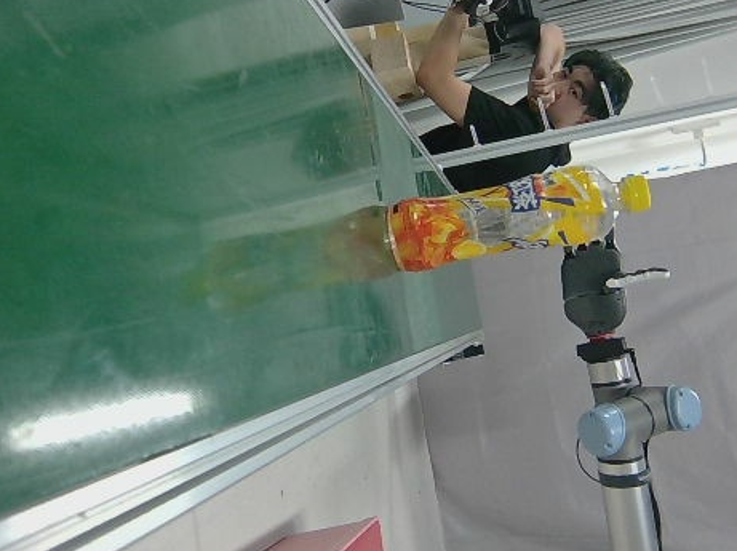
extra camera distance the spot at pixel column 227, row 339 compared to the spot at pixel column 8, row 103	102 millimeters
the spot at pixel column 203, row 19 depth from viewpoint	295 millimeters
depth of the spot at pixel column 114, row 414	195 millimeters
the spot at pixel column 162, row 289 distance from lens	227 millimeters
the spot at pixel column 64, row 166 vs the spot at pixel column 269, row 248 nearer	the spot at pixel column 64, row 166
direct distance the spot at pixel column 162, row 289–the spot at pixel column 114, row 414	45 millimeters
